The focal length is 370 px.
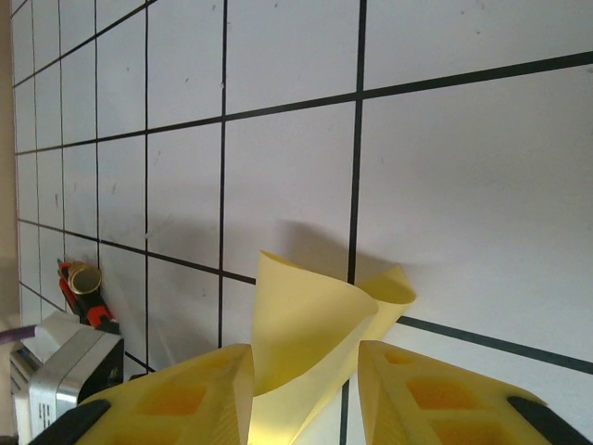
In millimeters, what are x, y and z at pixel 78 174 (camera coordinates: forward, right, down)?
(400, -240, -57)

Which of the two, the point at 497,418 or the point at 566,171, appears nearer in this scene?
the point at 497,418

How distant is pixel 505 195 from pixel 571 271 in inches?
1.29

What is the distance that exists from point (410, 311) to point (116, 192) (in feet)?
0.957

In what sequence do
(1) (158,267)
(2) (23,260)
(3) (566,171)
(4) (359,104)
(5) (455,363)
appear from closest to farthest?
1. (3) (566,171)
2. (5) (455,363)
3. (4) (359,104)
4. (1) (158,267)
5. (2) (23,260)

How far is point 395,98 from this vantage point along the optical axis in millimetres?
159

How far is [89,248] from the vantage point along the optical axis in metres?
0.388

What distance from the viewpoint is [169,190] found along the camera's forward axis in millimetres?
280

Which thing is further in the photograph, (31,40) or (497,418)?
(31,40)

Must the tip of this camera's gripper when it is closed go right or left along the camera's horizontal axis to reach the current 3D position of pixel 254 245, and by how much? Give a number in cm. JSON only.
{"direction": "left", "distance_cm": 2.7}

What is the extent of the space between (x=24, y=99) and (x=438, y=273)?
61.5cm

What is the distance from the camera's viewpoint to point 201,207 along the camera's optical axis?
254mm

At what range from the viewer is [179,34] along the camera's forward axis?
26.2 centimetres

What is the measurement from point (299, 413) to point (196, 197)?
6.13 inches

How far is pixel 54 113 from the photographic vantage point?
442mm

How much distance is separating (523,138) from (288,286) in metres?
0.113

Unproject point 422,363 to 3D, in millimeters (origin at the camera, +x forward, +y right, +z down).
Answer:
(74, 26, 28)

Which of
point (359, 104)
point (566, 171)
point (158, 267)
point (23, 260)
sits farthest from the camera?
point (23, 260)

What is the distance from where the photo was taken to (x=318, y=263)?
19.0 cm

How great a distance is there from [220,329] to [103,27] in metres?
0.306

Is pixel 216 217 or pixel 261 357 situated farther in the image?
pixel 216 217

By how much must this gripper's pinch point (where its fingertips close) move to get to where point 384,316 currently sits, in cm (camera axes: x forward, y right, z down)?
(6.4, 3.6, 0.4)

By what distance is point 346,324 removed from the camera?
0.158 m

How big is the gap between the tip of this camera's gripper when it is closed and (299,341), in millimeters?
80

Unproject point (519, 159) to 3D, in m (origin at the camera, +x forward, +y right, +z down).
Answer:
(0.129, 0.079, -0.024)

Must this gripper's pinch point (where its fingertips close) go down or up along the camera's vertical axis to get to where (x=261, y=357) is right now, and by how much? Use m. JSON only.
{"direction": "down", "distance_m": 0.032}

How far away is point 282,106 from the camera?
0.660 feet
